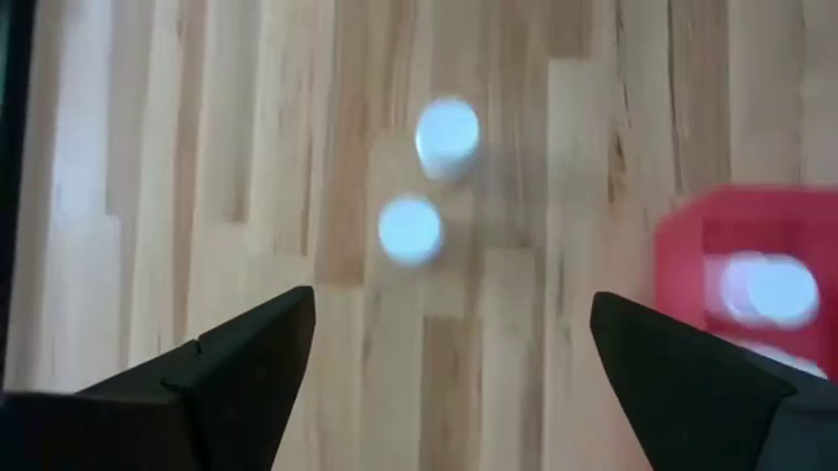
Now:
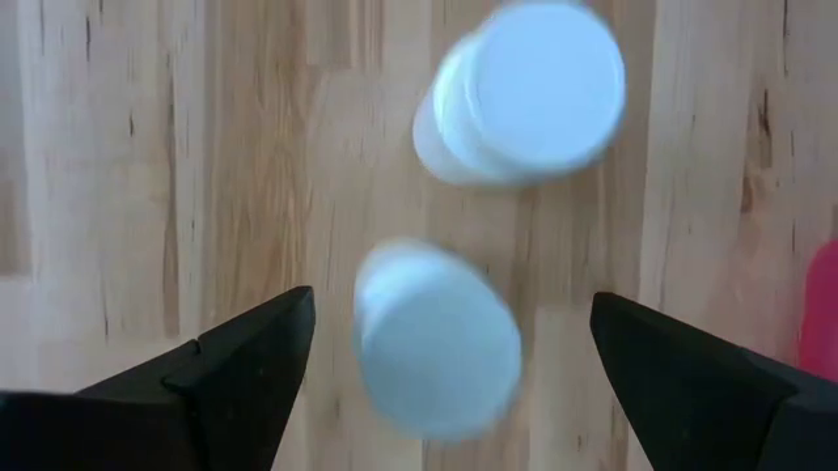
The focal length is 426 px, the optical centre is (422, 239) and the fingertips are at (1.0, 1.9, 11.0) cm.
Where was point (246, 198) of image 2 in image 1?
[340, 192]
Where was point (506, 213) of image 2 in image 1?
[468, 200]
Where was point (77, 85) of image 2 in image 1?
[274, 140]
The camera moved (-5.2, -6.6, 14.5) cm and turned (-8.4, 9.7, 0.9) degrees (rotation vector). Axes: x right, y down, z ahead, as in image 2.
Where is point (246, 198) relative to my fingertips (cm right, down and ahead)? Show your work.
In image 1: (340, 192)
Lens distortion: small
With the camera's turn undone = (340, 192) rotated by (8.4, -9.7, -0.9) degrees = (257, 125)
Parallax in y = 125 - 198 = -73 px
Pixels from centre = 125 - 239 = -114 px
Depth = (focal length * move down - pixels from centre * move ahead) / parallax = (426 * (-6.6) - (-114) * 14.5) / (-73) = (-2811.6 - (-1653)) / (-73) = -1158.6 / (-73) = 15.9 cm
Right of the camera = (x - centre x) * depth / focal length = (246 - 422) * 15.9 / 426 = -6.6 cm
Down from the camera = (y - centre y) * depth / focal length = (198 - 239) * 15.9 / 426 = -1.5 cm
From the fingertips = (right, down, depth) - fingertips = (-6.6, -1.5, 15.9) - (1.0, 1.9, 11.0) = (-7.6, -3.4, 4.9) cm
Between the fingers? no
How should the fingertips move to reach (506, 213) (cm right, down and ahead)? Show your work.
In image 1: (468, 200)
Lens distortion: small
With the camera's turn undone = (468, 200) rotated by (8.4, -9.7, -0.9) degrees = (395, 136)
Parallax in x = 395 - 506 = -111 px
Pixels from centre = 395 - 422 = -27 px
Depth = (focal length * move right - pixels from centre * move ahead) / parallax = (426 * (-5.2) - (-27) * 14.5) / (-111) = (-2215.2 - (-391.5)) / (-111) = -1823.7 / (-111) = 16.4 cm
Right of the camera = (x - centre x) * depth / focal length = (506 - 422) * 16.4 / 426 = 3.2 cm
Down from the camera = (y - centre y) * depth / focal length = (213 - 239) * 16.4 / 426 = -1.0 cm
From the fingertips = (right, down, depth) - fingertips = (3.2, -1.0, 16.4) - (1.0, 1.9, 11.0) = (2.2, -2.9, 5.4) cm
Between the fingers? no
